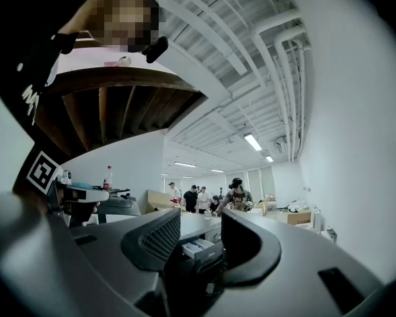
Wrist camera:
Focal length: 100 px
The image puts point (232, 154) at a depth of 13.2 feet.
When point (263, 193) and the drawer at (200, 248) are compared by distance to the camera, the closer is the drawer at (200, 248).
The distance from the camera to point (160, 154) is 6.8 feet.
